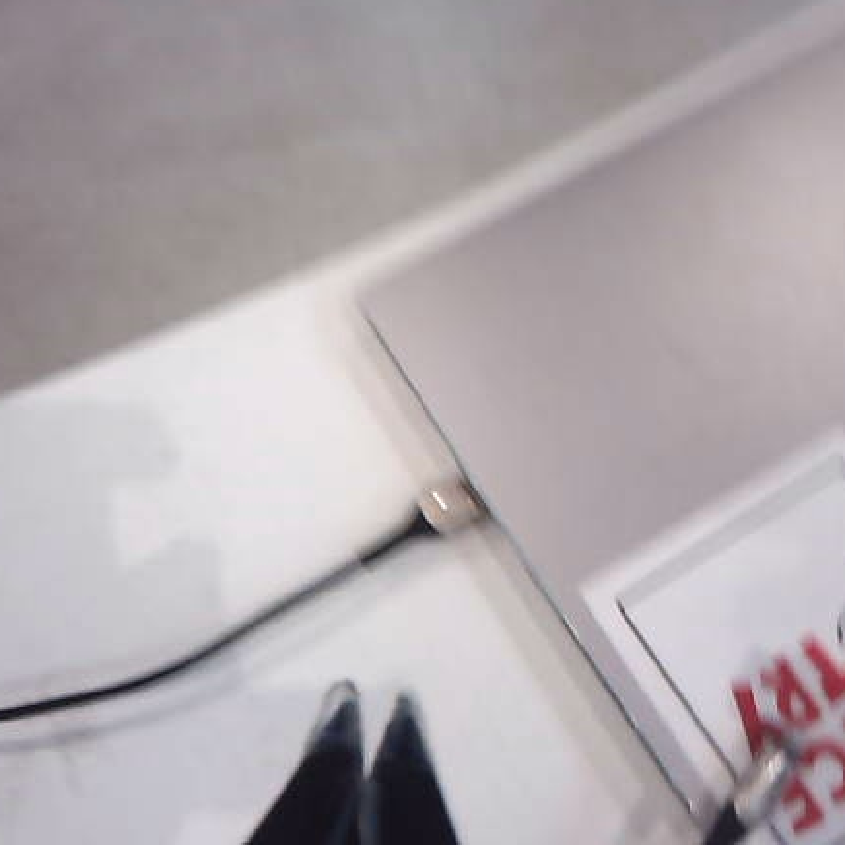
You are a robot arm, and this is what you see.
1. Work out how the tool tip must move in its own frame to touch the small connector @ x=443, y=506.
Right: 0.2 inches; down: 3.4 inches; forward: 6.1 inches.
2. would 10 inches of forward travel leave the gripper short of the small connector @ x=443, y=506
No.
